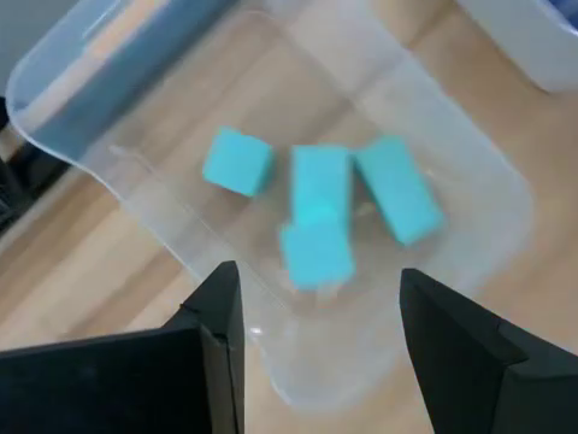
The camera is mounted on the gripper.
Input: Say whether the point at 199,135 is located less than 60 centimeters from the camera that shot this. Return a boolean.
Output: True
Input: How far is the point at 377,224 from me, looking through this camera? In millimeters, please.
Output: ~240 millimeters
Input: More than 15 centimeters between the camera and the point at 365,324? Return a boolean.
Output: True
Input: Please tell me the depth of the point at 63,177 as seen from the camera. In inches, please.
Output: ~10.0 inches
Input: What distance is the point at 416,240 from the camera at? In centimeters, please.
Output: ~23.9 centimeters
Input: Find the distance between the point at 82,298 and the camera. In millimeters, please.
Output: ~255 millimeters
